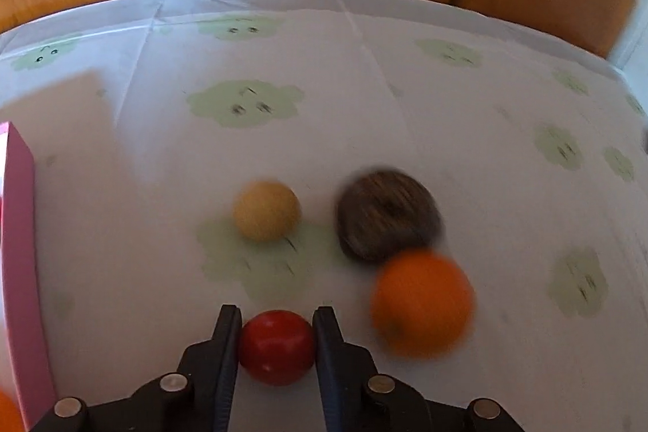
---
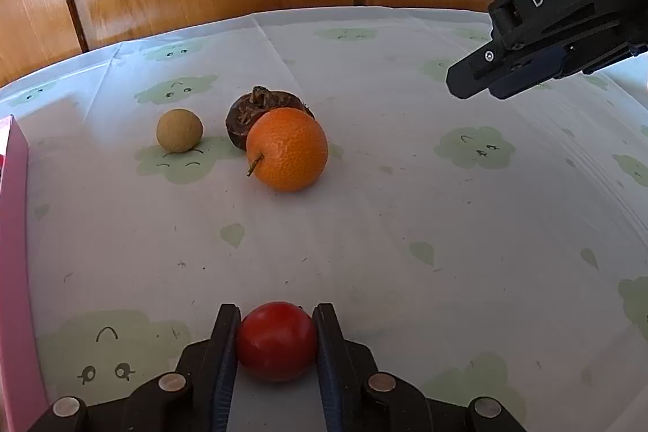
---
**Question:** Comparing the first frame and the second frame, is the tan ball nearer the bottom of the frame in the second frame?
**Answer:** No.

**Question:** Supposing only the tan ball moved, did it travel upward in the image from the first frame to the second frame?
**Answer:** Yes.

